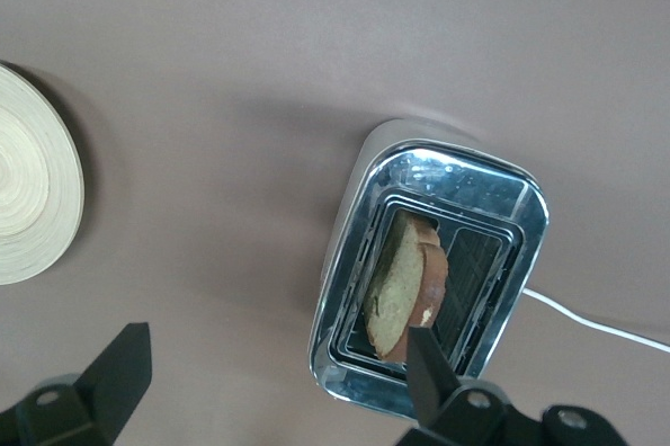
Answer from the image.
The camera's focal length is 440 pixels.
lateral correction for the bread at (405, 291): right
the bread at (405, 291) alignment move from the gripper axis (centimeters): right 8, down 4
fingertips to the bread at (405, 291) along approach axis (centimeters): 16
